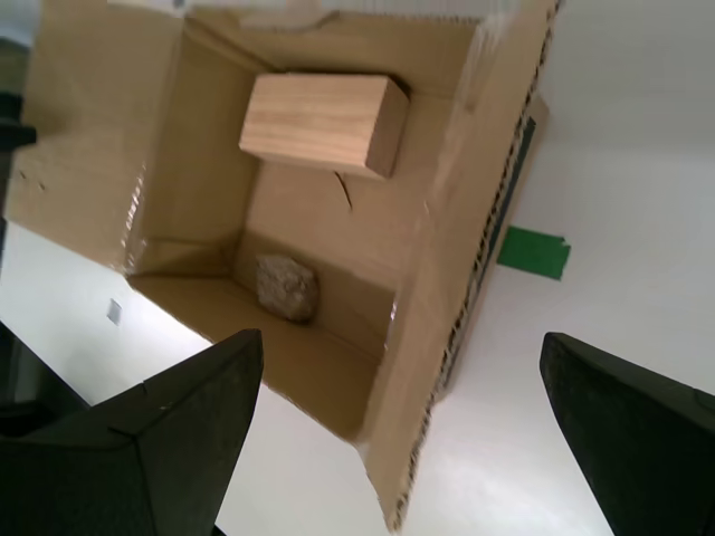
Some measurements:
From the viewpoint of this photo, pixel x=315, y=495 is 14.1 in away.
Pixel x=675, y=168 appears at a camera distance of 9.1 in.
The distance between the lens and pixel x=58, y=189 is 11.9 in.
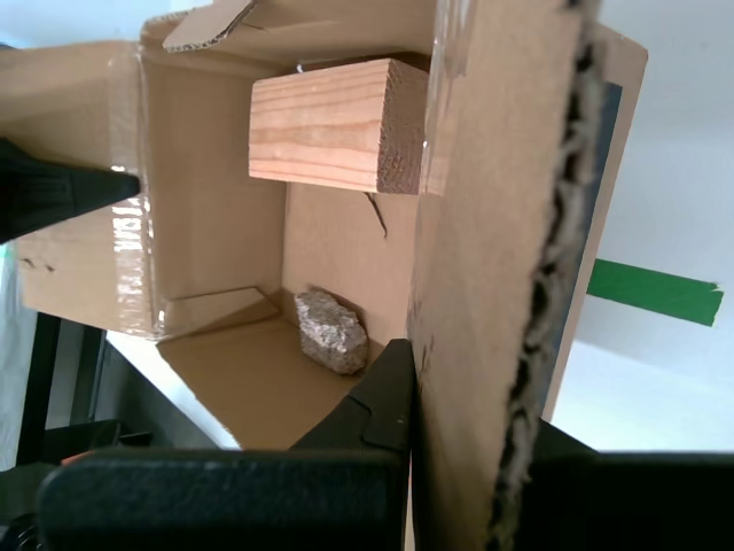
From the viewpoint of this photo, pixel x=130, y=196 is 10.6 in away.
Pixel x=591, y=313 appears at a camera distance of 7.7 in.
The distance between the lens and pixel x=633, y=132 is 6.7 in.
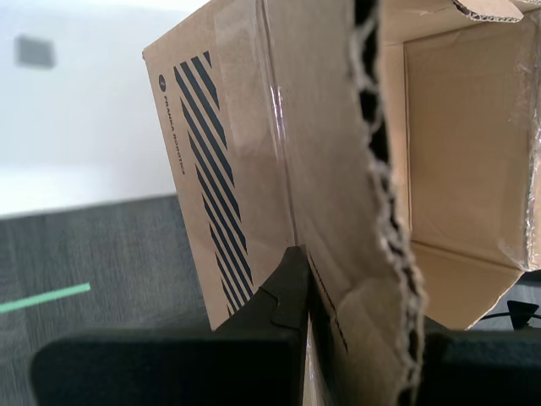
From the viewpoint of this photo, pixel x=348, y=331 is 2.7 in away.
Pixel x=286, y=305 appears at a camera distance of 2.5 in.
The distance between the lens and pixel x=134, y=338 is 1.3 in.
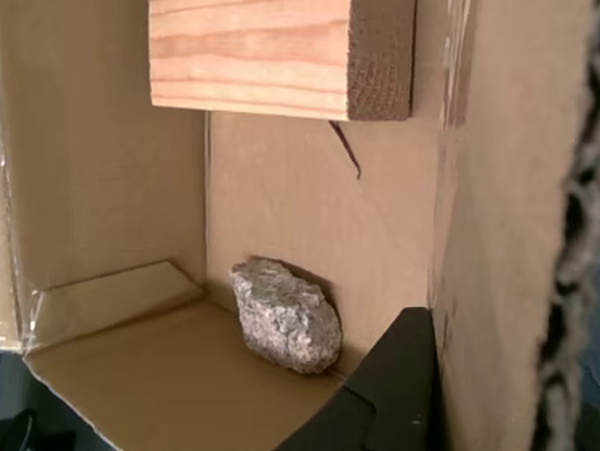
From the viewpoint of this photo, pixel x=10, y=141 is 10.8 in away.
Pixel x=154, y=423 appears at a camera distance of 10.5 in.
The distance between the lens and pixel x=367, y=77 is 8.3 in.
